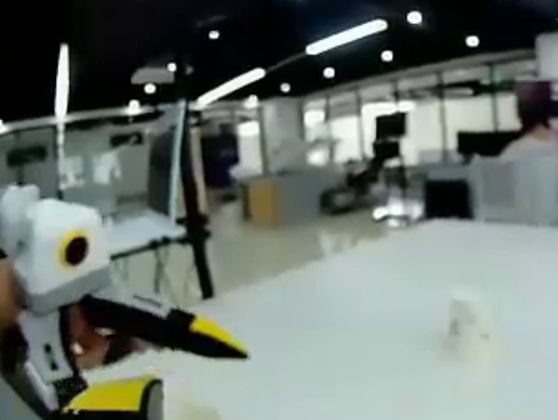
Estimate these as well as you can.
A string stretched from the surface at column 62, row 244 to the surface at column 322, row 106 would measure 235.5 in.
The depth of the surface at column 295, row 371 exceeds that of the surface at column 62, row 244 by 9.3 in.
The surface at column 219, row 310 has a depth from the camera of 28.2 in.
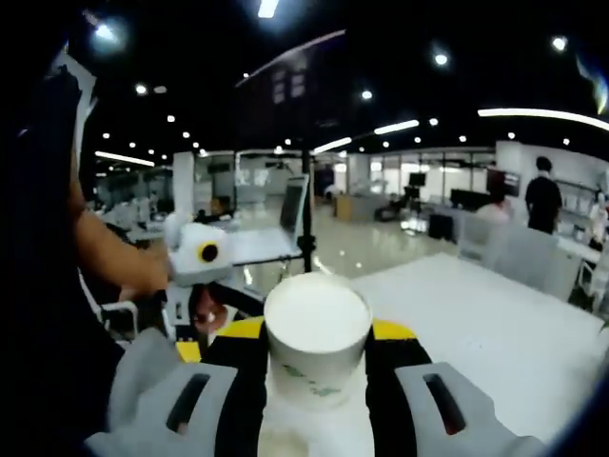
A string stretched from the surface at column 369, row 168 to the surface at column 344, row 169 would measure 29.3 in.
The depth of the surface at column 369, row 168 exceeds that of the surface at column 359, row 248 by 73.8 in.
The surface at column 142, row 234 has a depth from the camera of 52.8 in.
